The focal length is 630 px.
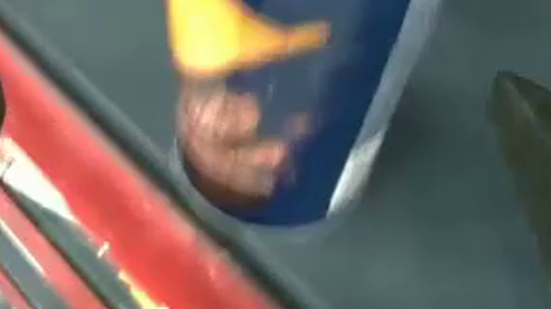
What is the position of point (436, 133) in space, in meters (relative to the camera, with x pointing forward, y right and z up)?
(0.234, 0.056, 0.008)

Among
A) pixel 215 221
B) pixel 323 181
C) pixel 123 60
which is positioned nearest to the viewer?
pixel 323 181

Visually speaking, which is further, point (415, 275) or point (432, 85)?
point (432, 85)

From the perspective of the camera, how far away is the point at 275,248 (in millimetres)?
204

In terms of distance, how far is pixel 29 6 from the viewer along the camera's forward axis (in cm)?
24.9

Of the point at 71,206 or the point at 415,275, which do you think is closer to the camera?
the point at 415,275

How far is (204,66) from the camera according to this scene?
147mm

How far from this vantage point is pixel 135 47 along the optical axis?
0.799 feet

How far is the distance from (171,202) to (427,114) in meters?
0.098

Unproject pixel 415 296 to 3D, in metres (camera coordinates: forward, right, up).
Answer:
(0.202, 0.042, -0.043)

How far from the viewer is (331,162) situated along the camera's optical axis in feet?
0.562

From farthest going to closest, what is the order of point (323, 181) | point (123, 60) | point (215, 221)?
point (123, 60) > point (215, 221) > point (323, 181)

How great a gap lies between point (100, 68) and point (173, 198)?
63 mm

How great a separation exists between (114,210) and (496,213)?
0.130 meters

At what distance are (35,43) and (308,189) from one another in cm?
12.9

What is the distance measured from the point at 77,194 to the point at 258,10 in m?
0.147

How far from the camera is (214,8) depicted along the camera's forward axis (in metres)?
0.129

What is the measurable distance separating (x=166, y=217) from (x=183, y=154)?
0.077ft

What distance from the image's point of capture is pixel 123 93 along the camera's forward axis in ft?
0.758

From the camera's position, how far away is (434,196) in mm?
221

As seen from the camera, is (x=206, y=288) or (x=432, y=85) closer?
(x=206, y=288)

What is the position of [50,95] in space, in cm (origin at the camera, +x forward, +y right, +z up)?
(23.2, -8.5, 2.2)

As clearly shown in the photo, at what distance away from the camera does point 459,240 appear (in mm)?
214
